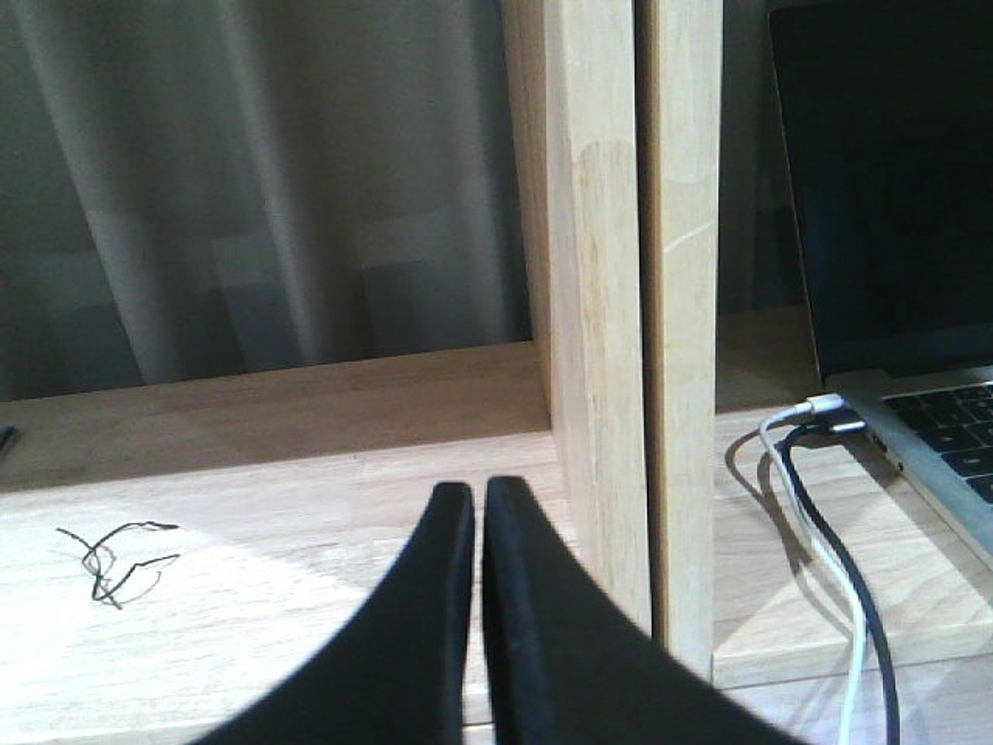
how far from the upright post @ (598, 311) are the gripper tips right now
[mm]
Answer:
Close to 121mm.
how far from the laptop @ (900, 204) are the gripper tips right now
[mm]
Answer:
Close to 424mm.
